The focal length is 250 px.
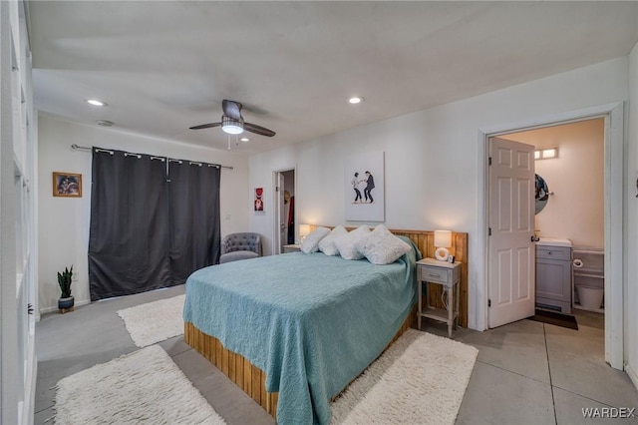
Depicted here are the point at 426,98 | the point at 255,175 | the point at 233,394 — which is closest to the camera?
the point at 233,394

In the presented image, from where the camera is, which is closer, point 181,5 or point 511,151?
point 181,5

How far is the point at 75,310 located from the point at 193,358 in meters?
2.43

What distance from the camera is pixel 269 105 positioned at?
9.91ft

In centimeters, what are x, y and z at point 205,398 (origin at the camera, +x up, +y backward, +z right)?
(-135, -183, -82)

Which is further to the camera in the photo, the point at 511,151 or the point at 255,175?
the point at 255,175

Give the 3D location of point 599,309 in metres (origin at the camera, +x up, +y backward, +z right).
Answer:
(-1.23, -3.22, 3.56)

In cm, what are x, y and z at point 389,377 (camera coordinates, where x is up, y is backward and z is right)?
(-131, -201, 56)

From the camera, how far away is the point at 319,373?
1496mm

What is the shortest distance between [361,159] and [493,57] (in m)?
1.95

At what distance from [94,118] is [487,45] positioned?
4.61 meters

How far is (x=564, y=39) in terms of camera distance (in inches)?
74.4

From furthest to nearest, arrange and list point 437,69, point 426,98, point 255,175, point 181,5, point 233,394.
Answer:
1. point 255,175
2. point 426,98
3. point 437,69
4. point 233,394
5. point 181,5

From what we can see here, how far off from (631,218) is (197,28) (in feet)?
11.8

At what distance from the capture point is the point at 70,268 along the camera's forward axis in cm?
363

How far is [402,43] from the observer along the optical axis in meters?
1.91

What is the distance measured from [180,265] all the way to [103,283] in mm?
1102

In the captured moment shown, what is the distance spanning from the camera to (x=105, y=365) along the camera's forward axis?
2197 mm

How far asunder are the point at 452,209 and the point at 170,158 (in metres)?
4.63

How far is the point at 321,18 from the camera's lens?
1.67 m

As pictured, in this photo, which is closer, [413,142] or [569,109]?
[569,109]

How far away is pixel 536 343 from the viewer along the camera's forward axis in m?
2.53

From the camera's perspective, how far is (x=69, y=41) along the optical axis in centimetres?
187
